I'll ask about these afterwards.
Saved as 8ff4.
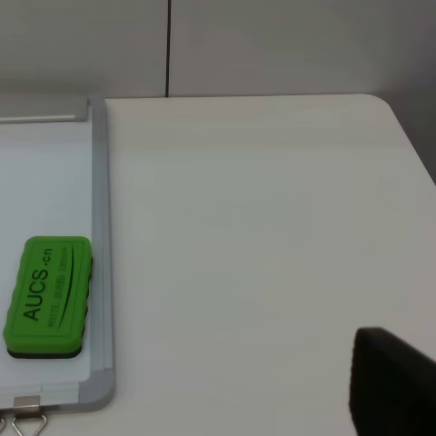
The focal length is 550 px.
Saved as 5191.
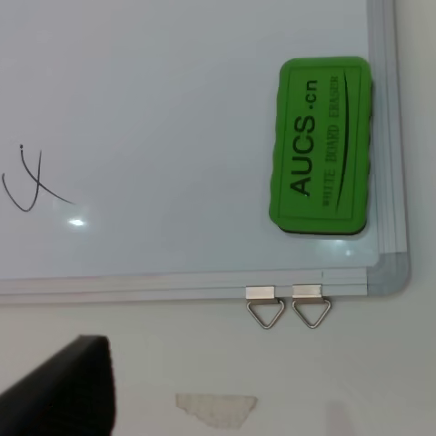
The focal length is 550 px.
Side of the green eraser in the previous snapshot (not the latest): left.
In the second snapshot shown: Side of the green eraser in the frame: right.
